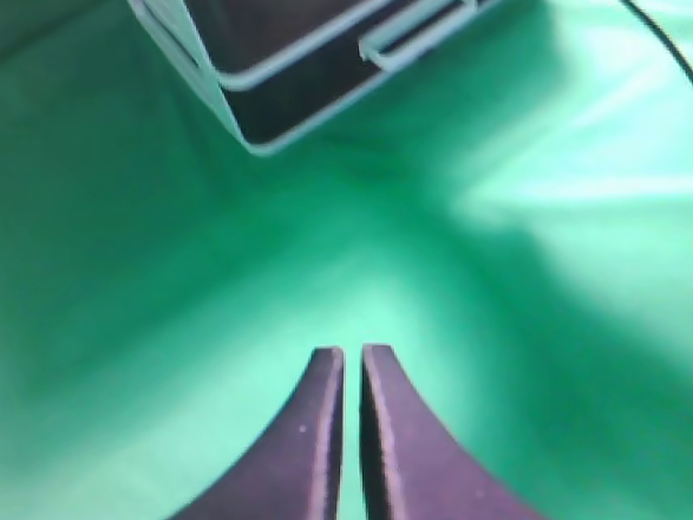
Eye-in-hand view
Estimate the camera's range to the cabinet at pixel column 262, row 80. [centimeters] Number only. 44.2
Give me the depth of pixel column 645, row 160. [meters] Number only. 0.485
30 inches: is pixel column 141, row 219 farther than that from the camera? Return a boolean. False
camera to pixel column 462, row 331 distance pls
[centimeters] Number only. 44.3
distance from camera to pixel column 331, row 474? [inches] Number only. 3.1
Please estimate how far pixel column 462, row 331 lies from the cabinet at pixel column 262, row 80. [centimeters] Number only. 24.5
